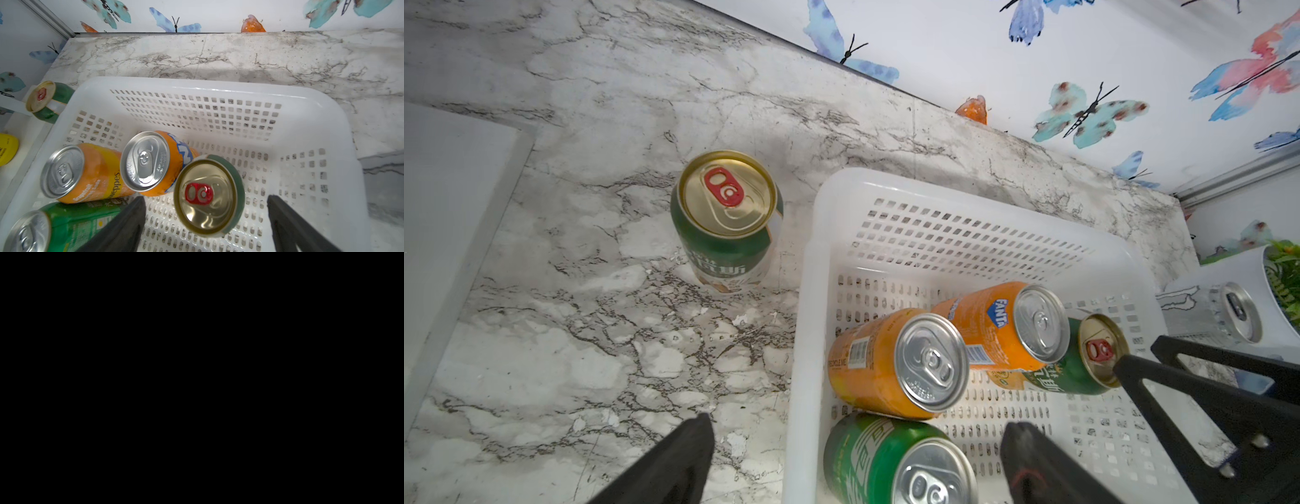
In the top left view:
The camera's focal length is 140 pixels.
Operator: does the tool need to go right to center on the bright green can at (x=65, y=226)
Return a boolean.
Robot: false
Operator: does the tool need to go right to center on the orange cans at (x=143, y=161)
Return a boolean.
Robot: false
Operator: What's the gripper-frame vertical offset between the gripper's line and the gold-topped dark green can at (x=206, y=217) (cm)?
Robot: 2.2cm down
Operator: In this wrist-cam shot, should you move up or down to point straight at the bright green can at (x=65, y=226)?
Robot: down
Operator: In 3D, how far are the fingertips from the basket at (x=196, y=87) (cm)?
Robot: approximately 12.2cm
